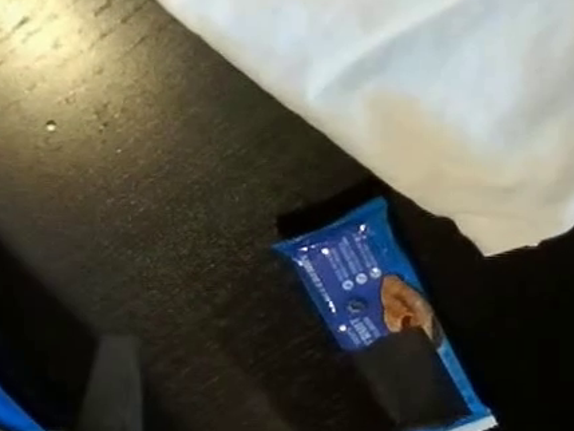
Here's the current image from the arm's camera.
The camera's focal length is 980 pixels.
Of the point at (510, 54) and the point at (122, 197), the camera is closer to the point at (510, 54).
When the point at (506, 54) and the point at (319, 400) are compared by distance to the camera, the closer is the point at (506, 54).
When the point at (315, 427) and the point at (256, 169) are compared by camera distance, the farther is the point at (315, 427).
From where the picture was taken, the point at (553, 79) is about 13.5 inches away.
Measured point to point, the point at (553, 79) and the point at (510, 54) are 0.7 inches apart.
